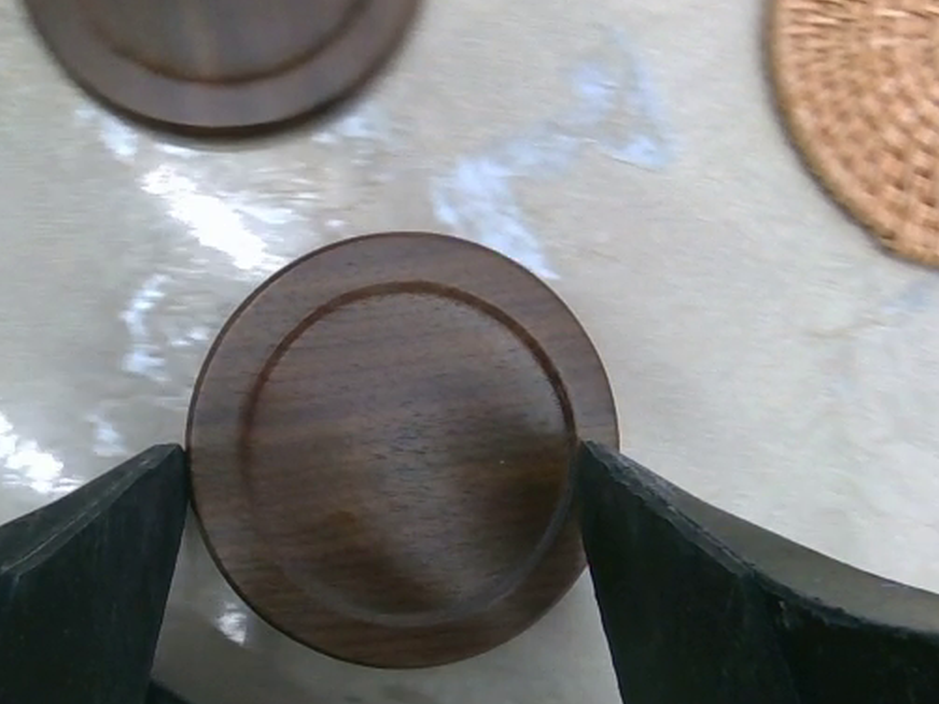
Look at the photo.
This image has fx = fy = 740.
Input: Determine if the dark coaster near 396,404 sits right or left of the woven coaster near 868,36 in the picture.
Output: left
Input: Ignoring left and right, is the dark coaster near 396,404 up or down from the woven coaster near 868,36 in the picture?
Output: down
